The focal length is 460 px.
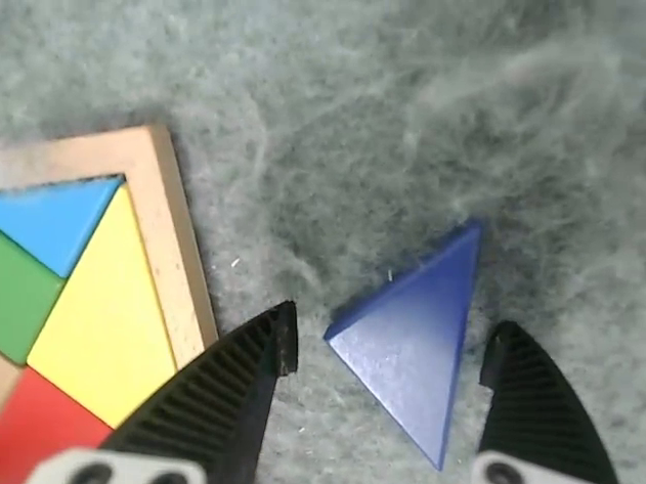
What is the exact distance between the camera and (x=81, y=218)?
0.13m

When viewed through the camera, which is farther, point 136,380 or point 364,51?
point 136,380

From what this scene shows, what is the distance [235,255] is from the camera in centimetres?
13.5

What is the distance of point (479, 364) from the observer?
12.9cm

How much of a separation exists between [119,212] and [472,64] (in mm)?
98

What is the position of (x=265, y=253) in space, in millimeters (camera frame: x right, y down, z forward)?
(-16, 3, 133)

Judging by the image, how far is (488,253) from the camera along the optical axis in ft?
0.39

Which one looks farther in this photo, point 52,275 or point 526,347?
point 52,275

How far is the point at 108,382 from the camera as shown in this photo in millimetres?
150

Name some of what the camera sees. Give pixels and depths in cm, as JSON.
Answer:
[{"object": "dark blue triangle", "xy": [414, 347], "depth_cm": 12.5}]

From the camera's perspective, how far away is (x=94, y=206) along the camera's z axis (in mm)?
130

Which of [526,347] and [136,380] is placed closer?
[526,347]

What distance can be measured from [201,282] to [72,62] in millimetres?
70

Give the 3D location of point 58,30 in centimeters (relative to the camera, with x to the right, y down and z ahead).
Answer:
(-7.2, -5.8, 12.5)

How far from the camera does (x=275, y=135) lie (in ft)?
0.39

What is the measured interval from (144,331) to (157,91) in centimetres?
7.0

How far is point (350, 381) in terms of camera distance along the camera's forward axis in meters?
0.14

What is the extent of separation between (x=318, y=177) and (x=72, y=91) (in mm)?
75
